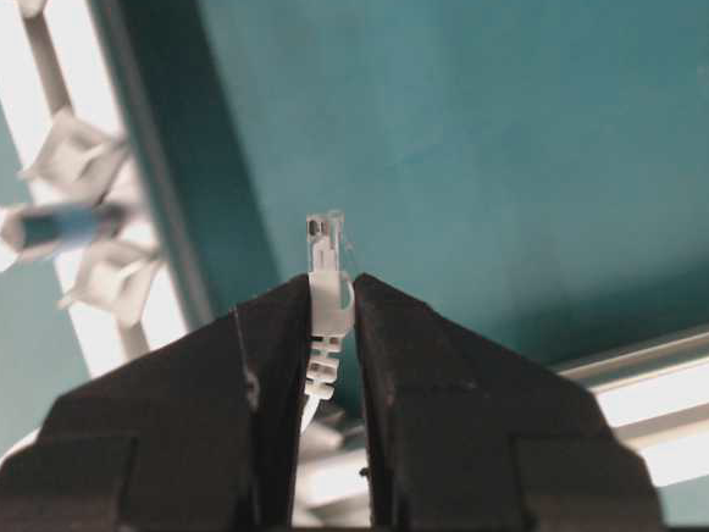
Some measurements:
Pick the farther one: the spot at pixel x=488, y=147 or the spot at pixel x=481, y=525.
the spot at pixel x=488, y=147
